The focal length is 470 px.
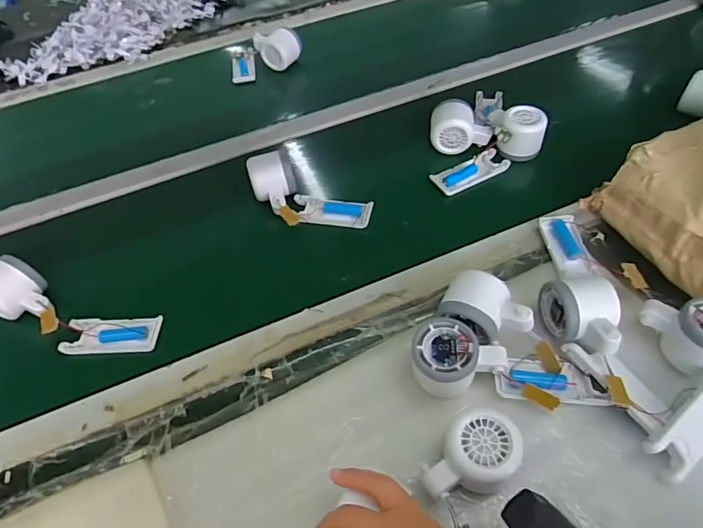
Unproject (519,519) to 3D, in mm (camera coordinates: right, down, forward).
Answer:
(108, 164, 303)

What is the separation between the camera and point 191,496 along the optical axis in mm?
403

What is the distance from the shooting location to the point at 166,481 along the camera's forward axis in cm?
41.0

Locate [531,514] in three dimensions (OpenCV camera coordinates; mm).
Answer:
(114, 159, 300)

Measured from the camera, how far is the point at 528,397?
411 millimetres

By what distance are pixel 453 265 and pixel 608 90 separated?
42.9cm

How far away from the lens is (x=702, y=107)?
0.619m

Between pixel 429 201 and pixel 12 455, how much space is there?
527mm

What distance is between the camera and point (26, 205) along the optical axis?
2.194 feet

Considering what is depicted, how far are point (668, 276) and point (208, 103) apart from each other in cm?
70.5

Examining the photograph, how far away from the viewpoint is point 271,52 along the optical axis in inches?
32.21

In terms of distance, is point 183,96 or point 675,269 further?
point 183,96

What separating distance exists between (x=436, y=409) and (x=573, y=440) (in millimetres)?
115

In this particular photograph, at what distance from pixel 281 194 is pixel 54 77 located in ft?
1.959

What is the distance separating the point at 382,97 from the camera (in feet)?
2.481

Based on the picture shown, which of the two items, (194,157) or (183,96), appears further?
(183,96)

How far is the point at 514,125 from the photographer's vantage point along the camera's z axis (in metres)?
0.616

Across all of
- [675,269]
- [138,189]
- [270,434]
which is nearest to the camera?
[270,434]

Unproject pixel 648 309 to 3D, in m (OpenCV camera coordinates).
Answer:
(0.279, 0.042, 0.446)

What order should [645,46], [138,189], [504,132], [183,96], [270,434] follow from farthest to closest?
1. [645,46]
2. [183,96]
3. [138,189]
4. [504,132]
5. [270,434]

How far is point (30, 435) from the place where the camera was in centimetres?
44.9

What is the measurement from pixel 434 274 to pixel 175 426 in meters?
0.305

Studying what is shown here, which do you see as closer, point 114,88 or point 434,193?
point 434,193
